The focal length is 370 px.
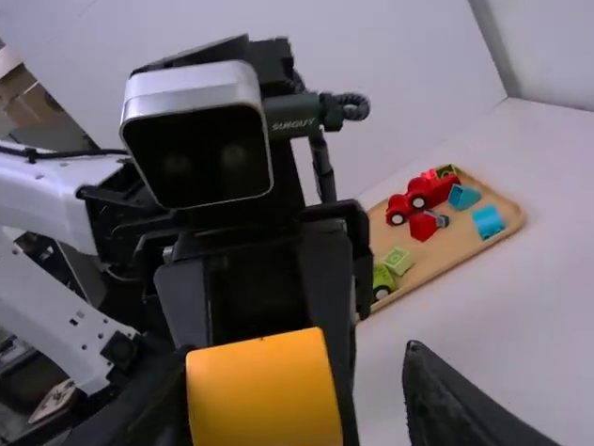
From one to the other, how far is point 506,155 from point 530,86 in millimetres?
202

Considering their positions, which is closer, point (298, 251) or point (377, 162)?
point (298, 251)

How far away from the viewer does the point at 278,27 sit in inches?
27.48

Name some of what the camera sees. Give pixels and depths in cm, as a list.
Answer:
- block (266, 392): 7.8 cm

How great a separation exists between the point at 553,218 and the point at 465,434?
496 mm

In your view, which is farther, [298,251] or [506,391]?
[506,391]

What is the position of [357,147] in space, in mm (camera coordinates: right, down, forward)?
(131, -163, 799)

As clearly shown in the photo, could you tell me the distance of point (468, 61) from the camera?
29.43 inches

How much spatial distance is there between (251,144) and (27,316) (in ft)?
1.133

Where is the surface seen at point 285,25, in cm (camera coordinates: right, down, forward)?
(-2.2, -37.2, 69.7)

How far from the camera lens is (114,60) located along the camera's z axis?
2.320ft

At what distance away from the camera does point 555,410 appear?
0.299 metres

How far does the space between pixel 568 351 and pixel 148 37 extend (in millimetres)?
792

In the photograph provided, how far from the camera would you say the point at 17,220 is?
10.48 inches

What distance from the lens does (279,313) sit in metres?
0.130

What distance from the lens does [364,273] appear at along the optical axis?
0.579 feet

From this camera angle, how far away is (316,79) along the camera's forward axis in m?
0.739

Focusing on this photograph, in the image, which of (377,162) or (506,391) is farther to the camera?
(377,162)
